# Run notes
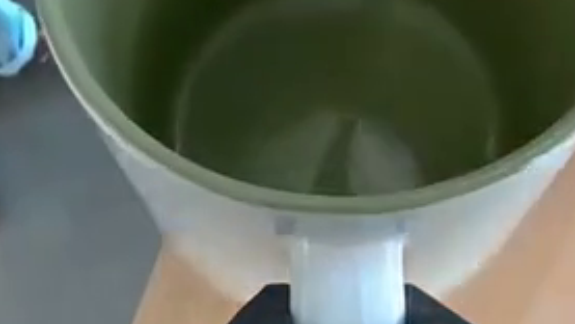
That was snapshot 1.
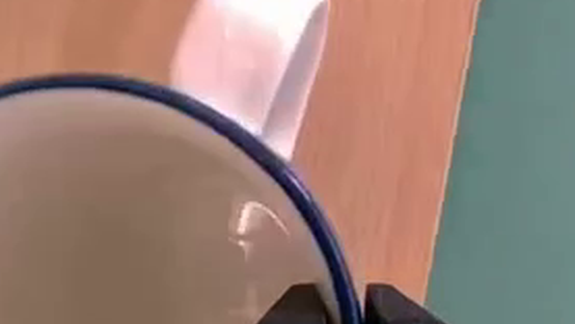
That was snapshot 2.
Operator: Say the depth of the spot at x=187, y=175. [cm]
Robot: 11.4cm.
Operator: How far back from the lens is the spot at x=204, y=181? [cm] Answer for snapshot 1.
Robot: 8.8cm.
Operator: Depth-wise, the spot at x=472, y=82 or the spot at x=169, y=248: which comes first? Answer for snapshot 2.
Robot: The spot at x=169, y=248.
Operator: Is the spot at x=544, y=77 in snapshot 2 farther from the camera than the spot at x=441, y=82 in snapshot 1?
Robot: Yep.
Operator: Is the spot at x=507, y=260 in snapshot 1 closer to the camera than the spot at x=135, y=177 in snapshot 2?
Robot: Nope.
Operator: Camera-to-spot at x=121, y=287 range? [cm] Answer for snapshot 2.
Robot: 12.1cm.
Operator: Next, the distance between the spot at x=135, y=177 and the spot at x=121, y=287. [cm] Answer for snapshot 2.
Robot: 2.1cm.
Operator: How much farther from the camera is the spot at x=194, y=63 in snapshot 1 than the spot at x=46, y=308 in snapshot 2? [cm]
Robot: 3.1cm.
